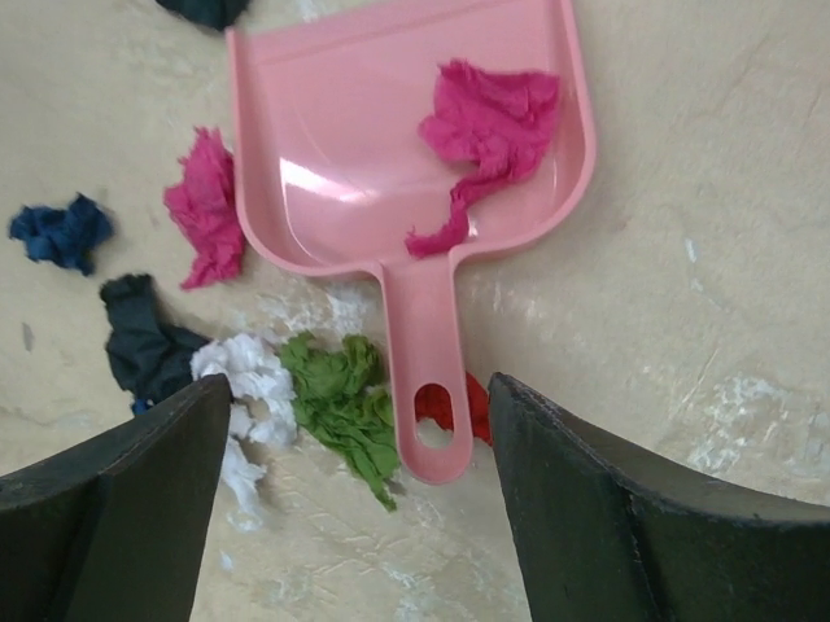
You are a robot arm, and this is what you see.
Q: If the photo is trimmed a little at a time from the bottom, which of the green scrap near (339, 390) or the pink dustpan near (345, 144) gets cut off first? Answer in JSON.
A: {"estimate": "the green scrap"}
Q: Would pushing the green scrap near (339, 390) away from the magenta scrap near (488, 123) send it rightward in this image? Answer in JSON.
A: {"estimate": "no"}
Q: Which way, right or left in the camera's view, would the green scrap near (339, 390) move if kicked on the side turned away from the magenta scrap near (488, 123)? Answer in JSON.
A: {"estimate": "right"}
